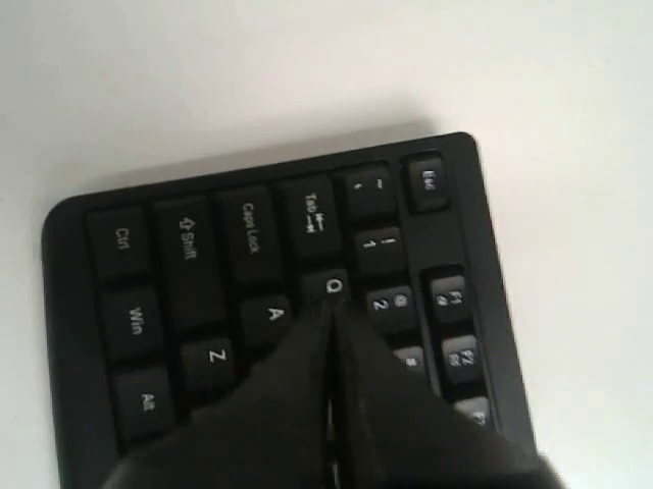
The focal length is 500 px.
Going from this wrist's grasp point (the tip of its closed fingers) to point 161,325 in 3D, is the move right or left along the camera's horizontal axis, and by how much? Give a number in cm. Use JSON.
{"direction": "left", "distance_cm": 5.0}

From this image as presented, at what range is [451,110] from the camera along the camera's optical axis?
0.598 ft

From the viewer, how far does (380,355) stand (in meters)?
0.089

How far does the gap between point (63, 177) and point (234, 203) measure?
6.0cm

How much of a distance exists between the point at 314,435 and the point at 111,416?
0.110 metres

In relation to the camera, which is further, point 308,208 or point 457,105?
point 457,105

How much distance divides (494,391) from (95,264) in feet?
0.417

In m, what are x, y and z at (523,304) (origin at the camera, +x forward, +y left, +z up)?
(0.180, -0.071, -0.028)

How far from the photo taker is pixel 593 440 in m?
0.178

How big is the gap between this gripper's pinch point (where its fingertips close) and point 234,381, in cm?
4.3

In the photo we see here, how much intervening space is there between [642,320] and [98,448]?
0.186m

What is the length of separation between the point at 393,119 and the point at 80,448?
144 millimetres

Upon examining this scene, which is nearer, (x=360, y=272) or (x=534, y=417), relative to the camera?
(x=360, y=272)

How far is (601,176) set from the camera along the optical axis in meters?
0.186

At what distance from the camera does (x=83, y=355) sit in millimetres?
149

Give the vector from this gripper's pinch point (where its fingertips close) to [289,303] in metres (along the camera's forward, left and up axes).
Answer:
(0.032, 0.013, 0.010)

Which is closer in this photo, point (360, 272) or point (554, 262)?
point (360, 272)

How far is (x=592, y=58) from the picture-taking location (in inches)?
7.46

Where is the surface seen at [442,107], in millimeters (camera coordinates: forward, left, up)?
(182, -42, 42)

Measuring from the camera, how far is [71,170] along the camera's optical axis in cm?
16.6

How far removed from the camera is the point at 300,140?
17.5 centimetres

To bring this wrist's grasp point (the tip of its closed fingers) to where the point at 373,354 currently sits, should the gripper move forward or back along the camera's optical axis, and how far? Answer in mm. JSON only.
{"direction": "back", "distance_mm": 31}

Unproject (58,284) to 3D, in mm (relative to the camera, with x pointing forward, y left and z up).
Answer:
(151, 79, -18)

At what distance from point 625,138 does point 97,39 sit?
191mm

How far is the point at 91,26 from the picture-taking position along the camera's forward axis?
0.558 ft
